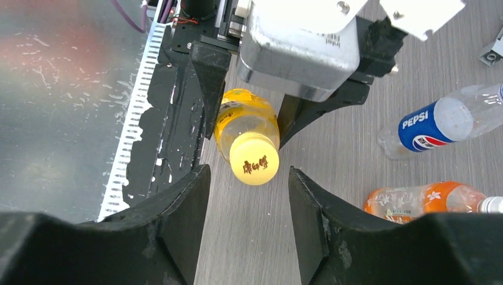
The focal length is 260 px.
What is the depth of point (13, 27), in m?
0.457
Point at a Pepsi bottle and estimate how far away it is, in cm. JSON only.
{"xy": [461, 116], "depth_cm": 30.0}
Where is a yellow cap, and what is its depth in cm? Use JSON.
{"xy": [254, 157], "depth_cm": 15.4}
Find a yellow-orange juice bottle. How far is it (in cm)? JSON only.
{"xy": [250, 110], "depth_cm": 21.4}
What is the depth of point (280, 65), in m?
0.091
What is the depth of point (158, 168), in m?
0.424
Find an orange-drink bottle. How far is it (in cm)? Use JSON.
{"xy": [397, 204], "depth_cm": 35.2}
